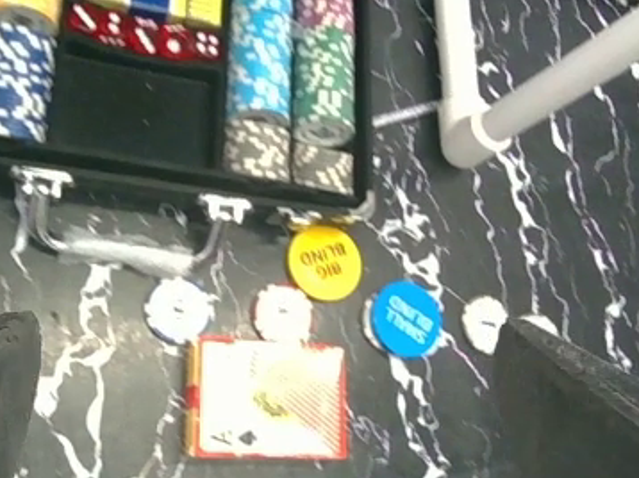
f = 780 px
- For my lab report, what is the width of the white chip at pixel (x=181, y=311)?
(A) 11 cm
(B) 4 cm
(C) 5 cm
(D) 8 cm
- B
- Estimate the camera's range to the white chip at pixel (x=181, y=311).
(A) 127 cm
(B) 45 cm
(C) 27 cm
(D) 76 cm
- B
